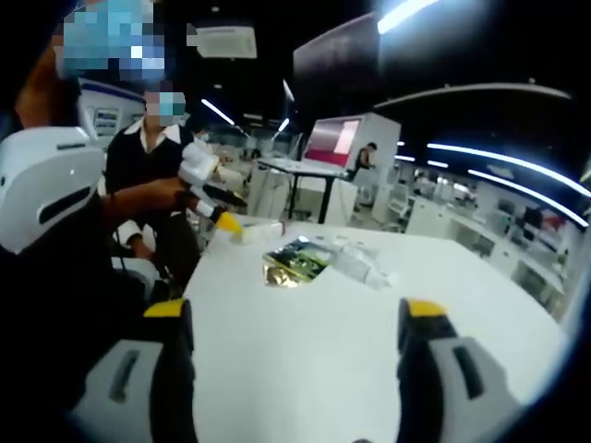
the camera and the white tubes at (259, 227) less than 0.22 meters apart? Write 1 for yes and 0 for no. 0
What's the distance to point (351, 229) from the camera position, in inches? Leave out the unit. 27.1
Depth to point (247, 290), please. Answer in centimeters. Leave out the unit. 29.4
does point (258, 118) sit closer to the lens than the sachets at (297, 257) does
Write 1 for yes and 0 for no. 0
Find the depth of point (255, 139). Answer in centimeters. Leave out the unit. 482.1
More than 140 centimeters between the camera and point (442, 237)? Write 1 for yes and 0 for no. 1
